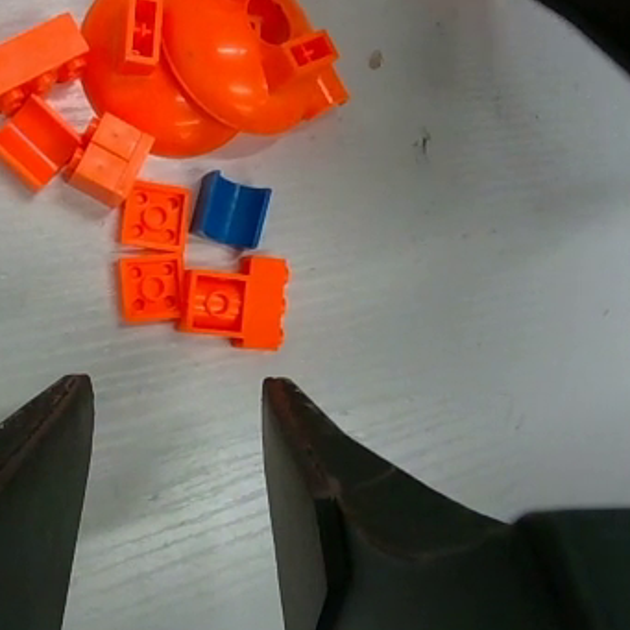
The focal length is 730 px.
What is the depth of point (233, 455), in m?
0.19
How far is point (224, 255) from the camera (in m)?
0.19
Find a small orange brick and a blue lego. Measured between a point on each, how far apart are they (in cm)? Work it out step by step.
Small orange brick: at (150, 276), depth ≈ 17.6 cm
Blue lego: at (230, 211), depth ≈ 18.1 cm
Offset in the image plane ≈ 2.5 cm
Depth offset = 18.1 − 17.6 = 0.5 cm
Straight-line distance = √(offset in the image plane² + depth offset²) = √(2.5² + 0.5²) = 2.5 cm
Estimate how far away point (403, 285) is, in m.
0.20
